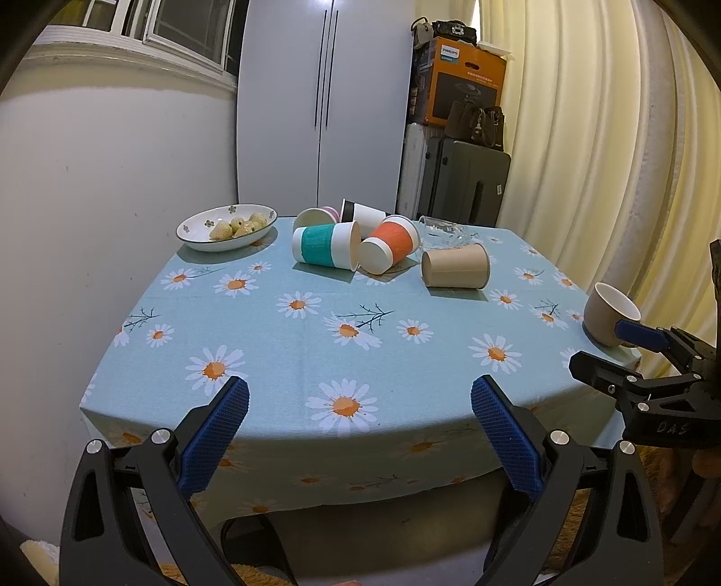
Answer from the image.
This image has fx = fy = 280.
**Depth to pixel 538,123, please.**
88.9 centimetres.

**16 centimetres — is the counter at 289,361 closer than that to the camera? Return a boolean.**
False

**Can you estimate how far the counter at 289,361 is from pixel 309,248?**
18.3 centimetres.

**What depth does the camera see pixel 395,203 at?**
170.9 centimetres.

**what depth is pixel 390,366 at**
26.9 centimetres.

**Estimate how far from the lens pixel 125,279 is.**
54.2 centimetres.

